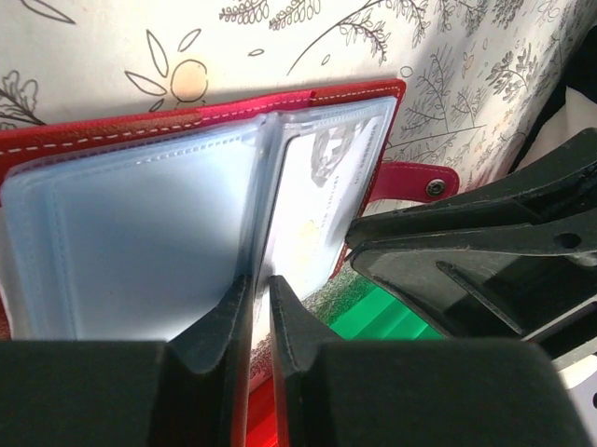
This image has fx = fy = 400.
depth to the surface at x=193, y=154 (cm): 10
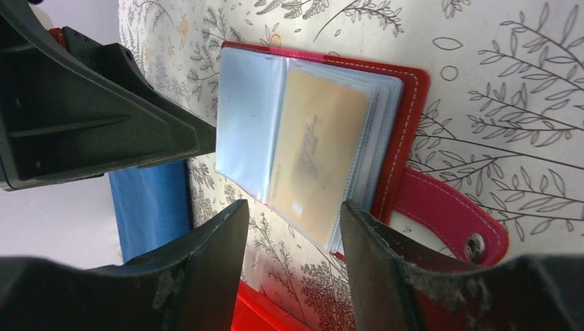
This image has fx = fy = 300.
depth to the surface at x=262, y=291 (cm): 24
